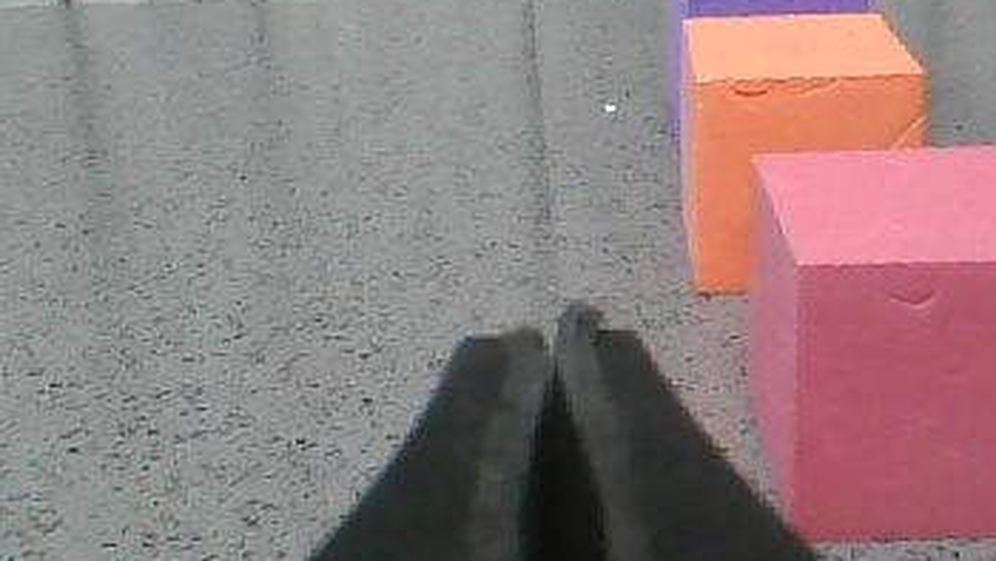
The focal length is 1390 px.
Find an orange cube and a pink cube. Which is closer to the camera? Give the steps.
Orange cube: pixel (781, 81), depth ≈ 36.2 cm
Pink cube: pixel (931, 286), depth ≈ 25.8 cm
Compare the depths: 25.8 < 36.2
Closer: pink cube
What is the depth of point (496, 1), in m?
0.713
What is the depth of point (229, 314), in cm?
38.2
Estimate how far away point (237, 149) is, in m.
0.512
